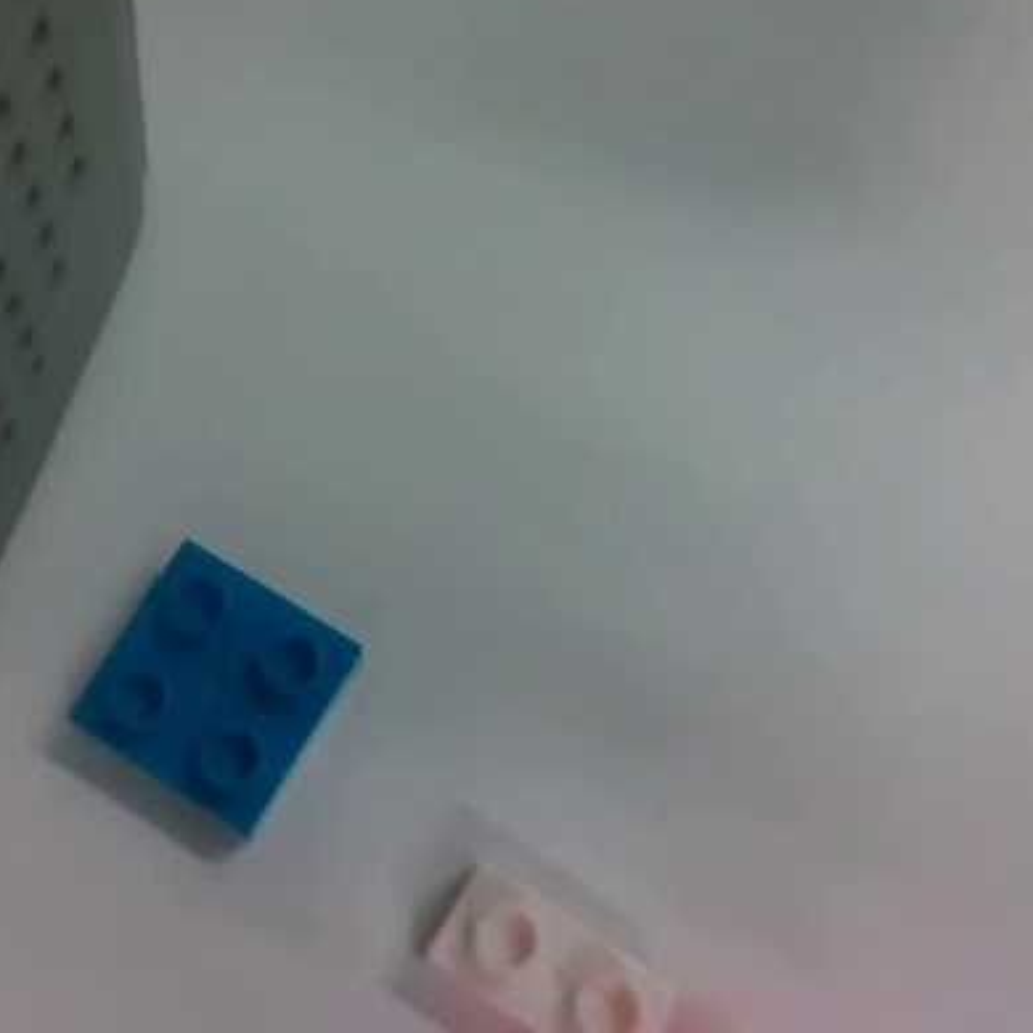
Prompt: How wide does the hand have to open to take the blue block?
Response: 31mm

